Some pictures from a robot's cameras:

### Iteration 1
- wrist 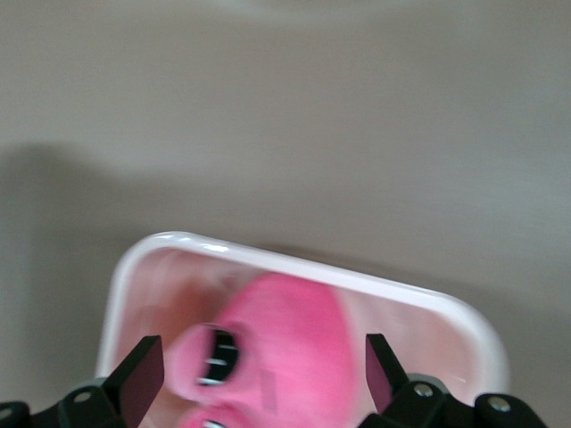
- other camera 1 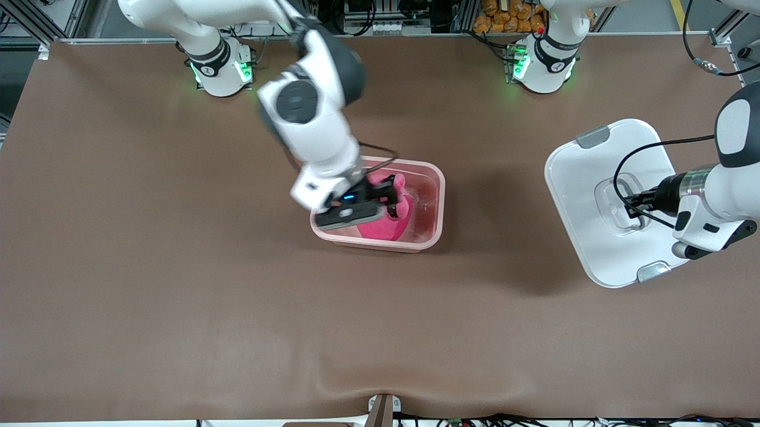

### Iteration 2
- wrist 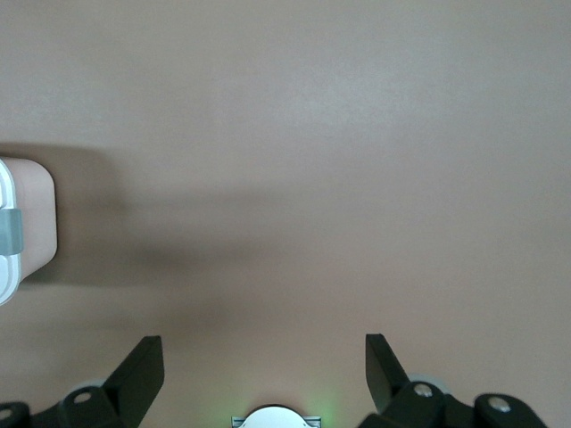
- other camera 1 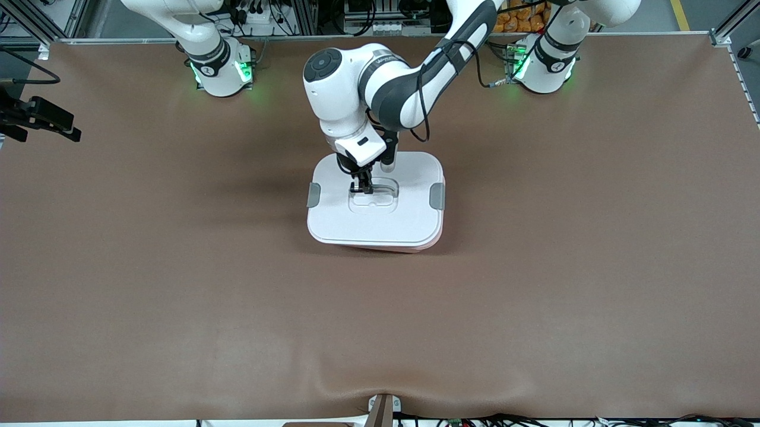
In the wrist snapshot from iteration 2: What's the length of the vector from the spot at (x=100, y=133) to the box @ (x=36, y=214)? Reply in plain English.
That's roughly 16.9 centimetres.
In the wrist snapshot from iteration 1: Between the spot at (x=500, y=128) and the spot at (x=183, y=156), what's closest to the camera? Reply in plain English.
Going with the spot at (x=500, y=128).
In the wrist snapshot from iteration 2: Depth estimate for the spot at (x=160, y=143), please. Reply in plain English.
It's roughly 59.8 centimetres from the lens.
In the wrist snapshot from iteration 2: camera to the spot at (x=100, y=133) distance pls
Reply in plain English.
59.7 centimetres from the camera.
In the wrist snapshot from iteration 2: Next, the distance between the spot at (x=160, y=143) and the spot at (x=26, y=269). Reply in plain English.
About 29.4 centimetres, straight-line.
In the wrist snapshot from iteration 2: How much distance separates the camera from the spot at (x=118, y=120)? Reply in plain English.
It's 59.1 centimetres away.
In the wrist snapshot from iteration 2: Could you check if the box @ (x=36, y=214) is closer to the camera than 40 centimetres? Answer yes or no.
no
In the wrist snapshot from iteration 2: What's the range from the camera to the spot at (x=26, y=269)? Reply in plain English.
54.6 centimetres from the camera.
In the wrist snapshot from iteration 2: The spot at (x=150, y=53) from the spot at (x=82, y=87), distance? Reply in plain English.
I'd say 13.2 centimetres.
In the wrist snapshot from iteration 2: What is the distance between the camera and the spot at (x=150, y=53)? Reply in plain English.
56.8 centimetres, roughly.
